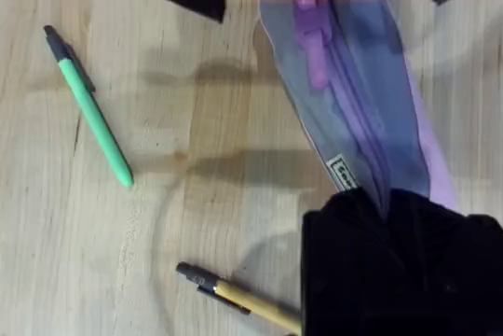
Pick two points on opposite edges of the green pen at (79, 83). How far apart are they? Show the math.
Physical size: about 14.7 cm
Opposite edges: (50, 26), (131, 185)
Size in pixels = sqrt((131 - 50)^2 + (185 - 26)^2) = 178 px
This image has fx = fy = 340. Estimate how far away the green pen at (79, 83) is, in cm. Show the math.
Depth = focal length * physical size / size in pixels = 340 * 14.7 / 178 = 28.1 cm
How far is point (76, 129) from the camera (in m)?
0.272
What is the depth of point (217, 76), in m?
0.274
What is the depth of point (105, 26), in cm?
27.9
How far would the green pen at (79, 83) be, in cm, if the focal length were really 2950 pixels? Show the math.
Depth = focal length * physical size / size in pixels = 2950 * 14.7 / 178 = 243.6 cm
